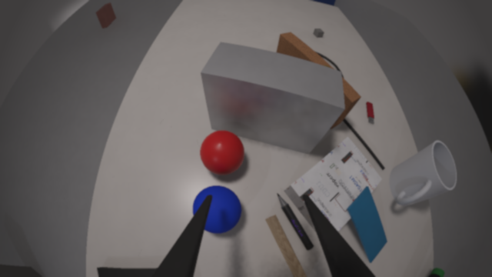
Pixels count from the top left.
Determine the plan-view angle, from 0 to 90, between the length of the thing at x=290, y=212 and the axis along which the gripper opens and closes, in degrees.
61
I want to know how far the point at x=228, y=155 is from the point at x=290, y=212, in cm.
11
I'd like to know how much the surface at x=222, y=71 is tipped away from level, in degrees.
0
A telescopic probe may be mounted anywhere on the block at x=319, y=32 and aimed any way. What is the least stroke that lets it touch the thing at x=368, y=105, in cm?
23
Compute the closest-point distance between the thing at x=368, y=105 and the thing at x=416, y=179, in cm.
9
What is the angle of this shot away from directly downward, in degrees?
28
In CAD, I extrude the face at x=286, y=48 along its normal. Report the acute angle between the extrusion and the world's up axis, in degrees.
90
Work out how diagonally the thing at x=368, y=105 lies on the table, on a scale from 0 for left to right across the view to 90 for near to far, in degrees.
72
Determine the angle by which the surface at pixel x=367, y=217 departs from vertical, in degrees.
70
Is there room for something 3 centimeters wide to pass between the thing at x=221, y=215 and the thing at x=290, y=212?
yes
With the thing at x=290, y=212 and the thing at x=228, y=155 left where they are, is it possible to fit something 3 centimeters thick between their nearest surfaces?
yes
